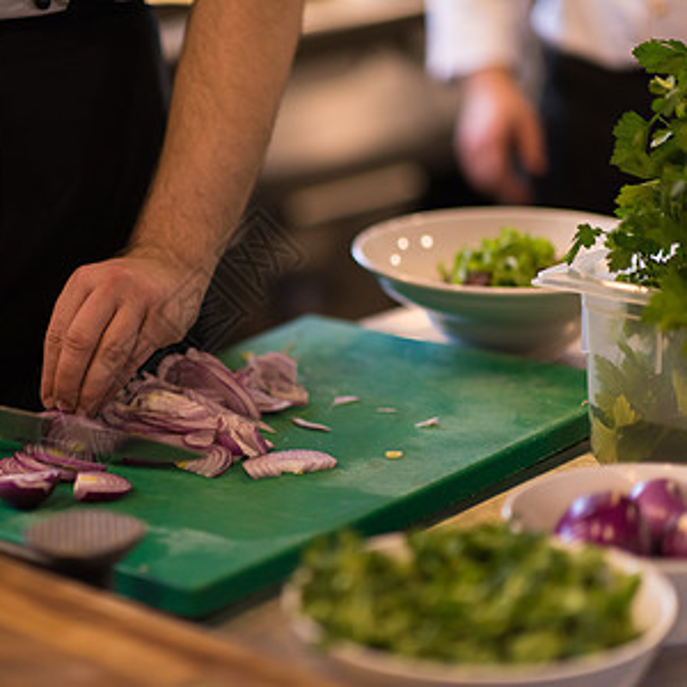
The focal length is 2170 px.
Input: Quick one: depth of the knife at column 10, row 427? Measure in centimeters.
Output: 164.7 cm.
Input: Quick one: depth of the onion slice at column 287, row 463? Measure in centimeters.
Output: 164.5 cm.
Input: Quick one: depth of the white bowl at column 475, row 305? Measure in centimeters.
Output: 191.9 cm.
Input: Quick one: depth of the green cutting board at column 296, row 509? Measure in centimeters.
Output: 156.4 cm.
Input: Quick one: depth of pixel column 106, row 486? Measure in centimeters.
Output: 160.6 cm.
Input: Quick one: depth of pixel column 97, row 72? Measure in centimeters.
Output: 186.8 cm.
